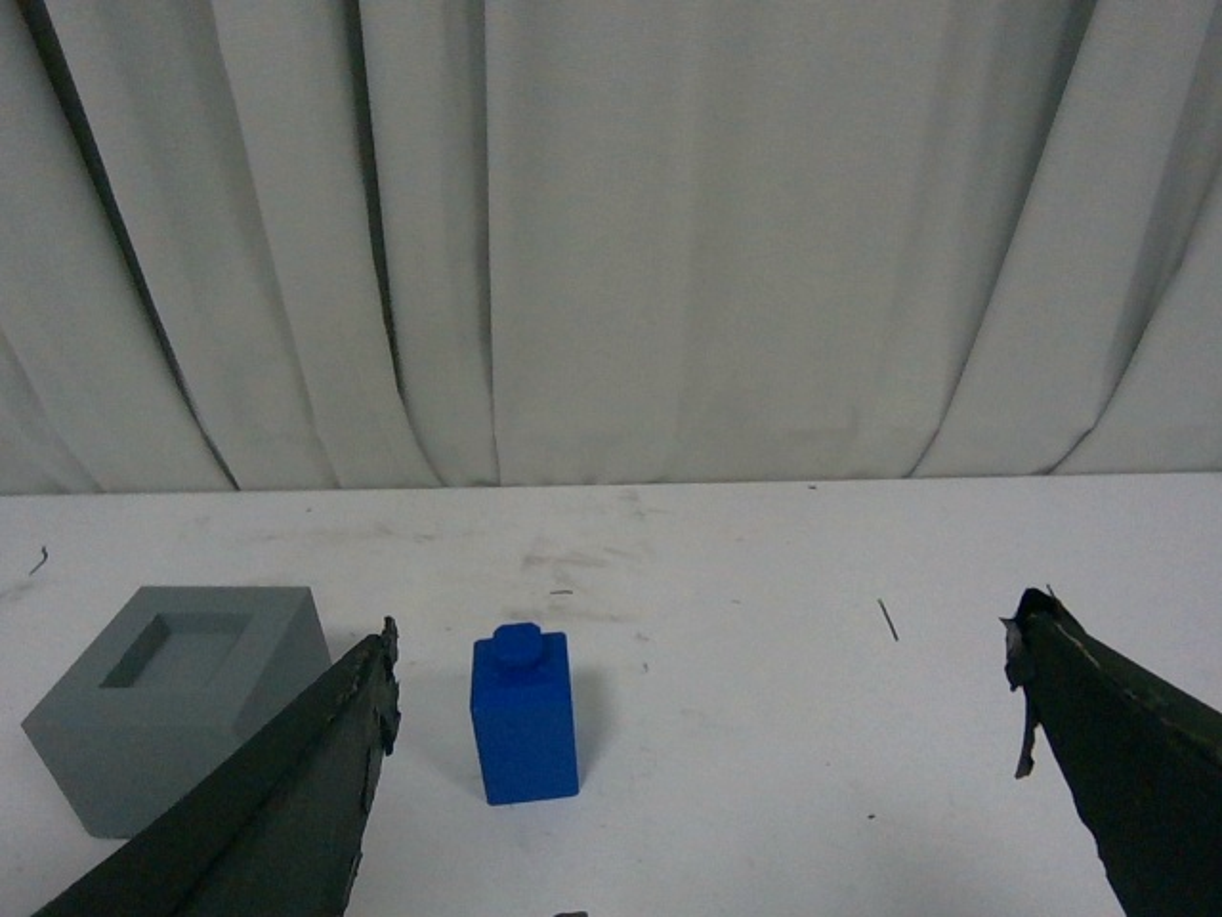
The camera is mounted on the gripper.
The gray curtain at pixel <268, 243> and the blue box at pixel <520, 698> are 12.9 in apart.
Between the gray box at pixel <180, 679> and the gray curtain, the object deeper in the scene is the gray curtain.
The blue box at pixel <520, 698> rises 3.4 in from the tabletop.
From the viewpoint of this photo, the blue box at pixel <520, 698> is 13.3 in away.
